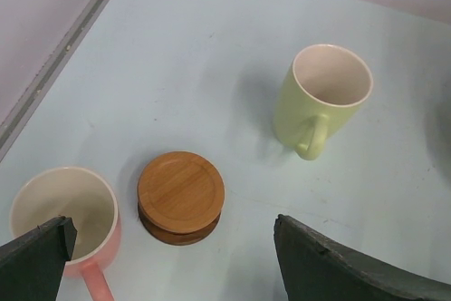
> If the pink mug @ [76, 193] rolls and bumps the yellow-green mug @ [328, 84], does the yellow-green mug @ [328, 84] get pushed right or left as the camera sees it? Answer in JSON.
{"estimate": "right"}
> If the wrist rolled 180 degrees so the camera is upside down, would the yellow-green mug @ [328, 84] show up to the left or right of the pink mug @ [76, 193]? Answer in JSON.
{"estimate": "left"}
